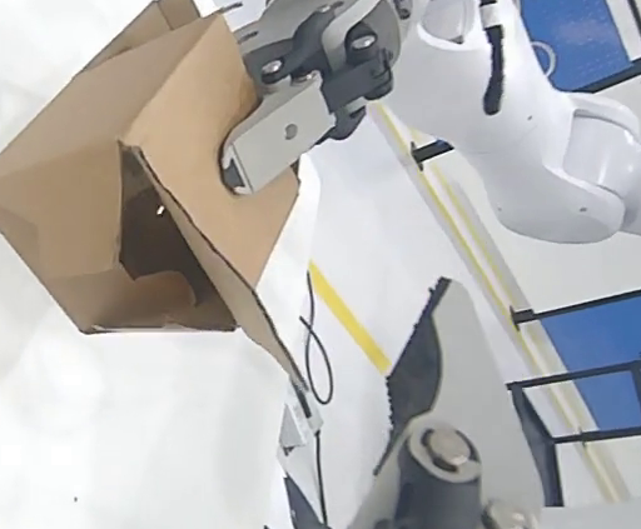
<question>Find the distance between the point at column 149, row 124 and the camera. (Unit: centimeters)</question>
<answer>It's 17.0 centimeters away.</answer>
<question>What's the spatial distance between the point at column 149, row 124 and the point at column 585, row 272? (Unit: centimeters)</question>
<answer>Around 410.1 centimeters.</answer>
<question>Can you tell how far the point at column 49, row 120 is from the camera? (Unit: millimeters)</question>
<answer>The depth is 200 millimeters.</answer>
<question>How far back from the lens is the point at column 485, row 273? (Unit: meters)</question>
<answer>I'd estimate 3.998 meters.</answer>
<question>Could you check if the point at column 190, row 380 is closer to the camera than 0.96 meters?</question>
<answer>Yep</answer>
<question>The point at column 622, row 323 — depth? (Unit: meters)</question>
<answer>Looks like 3.943 meters.</answer>
